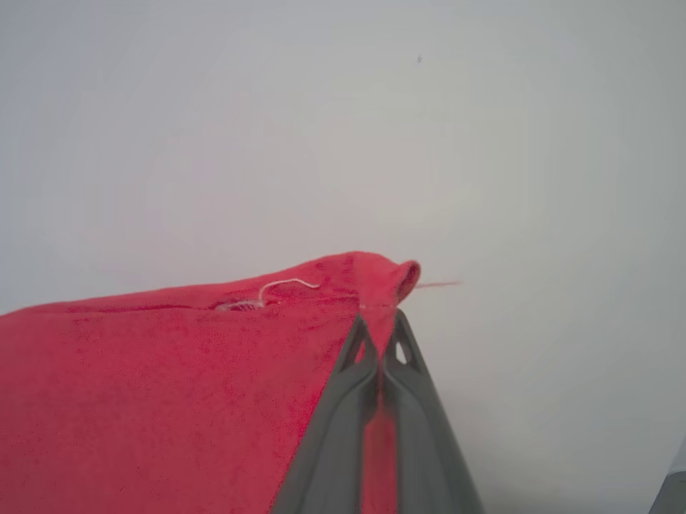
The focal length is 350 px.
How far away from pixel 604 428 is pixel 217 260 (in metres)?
0.346

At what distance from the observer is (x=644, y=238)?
209 millimetres

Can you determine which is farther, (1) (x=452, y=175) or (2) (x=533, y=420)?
(2) (x=533, y=420)

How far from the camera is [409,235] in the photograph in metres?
0.234

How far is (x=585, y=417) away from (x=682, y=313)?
11.4 cm

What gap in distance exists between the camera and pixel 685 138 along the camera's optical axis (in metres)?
0.182

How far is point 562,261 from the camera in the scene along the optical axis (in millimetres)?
224

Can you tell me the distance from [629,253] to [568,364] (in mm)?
96

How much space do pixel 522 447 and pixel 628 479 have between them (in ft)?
0.381

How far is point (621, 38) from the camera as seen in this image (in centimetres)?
17.3

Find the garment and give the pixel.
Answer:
[133,385]

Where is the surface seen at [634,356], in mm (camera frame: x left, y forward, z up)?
(-221, 245, -76)

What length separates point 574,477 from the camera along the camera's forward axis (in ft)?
1.009

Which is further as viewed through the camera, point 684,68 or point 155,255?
point 155,255

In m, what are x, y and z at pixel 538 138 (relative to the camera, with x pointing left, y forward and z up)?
(-0.115, 0.197, 0.070)

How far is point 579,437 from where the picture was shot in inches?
11.26

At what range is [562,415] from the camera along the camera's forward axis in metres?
0.278
